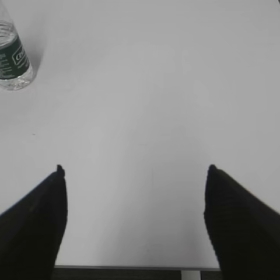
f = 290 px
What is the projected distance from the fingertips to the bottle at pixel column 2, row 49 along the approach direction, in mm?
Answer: 299 mm forward.
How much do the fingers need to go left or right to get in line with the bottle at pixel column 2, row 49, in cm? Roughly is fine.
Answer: Should be 17 cm to the left.
